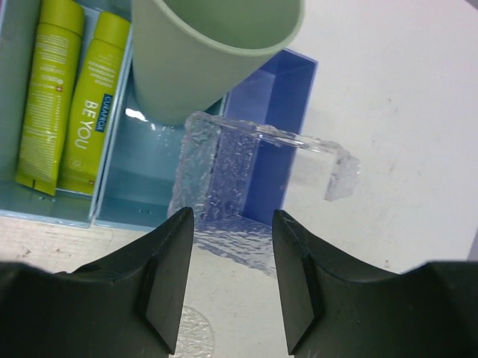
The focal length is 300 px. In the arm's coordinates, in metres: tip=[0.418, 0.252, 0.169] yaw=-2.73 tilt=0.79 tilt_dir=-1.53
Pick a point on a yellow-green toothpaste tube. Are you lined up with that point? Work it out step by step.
Yellow-green toothpaste tube: at (62, 16)
Spot straight below the gripper: (197, 189)
Offset right in the picture ~ -0.089 m
Offset up in the picture ~ 0.125 m
Picture right, in the arm's axes = (cos(yaw), sin(yaw)) = (cos(-2.73), sin(-2.73)) = (-0.916, -0.400)
Picture up, in the arm's axes = (-sin(yaw), cos(yaw)) = (0.400, -0.916)
Move = offset right * picture right + offset up * picture up = -0.089 * (-0.916, -0.400) + 0.125 * (0.400, -0.916) = (0.132, -0.079) m
New position = tip + move = (0.418, 0.252) + (0.132, -0.079) = (0.550, 0.173) m
Length of the move = sqrt(0.132**2 + (-0.079)**2) = 0.154 m
Lined up (within 0.02 m)? 0.154 >= 0.02, so no
